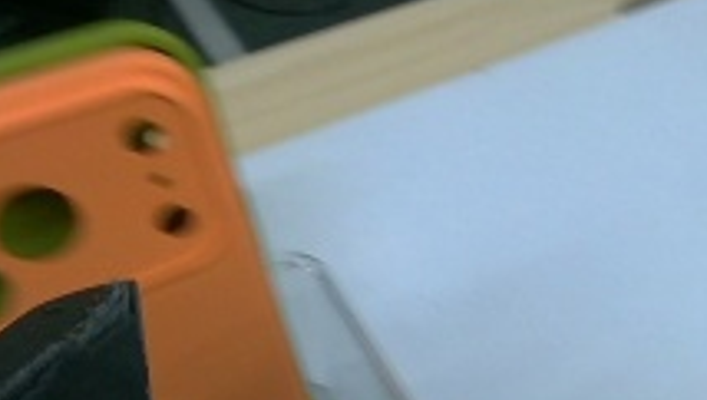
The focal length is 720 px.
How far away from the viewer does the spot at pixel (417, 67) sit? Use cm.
42.2 centimeters

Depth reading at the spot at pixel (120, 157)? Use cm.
14.8 centimeters

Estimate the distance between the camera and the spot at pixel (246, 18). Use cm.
160.9 centimeters

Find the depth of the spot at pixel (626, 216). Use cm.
31.1 centimeters

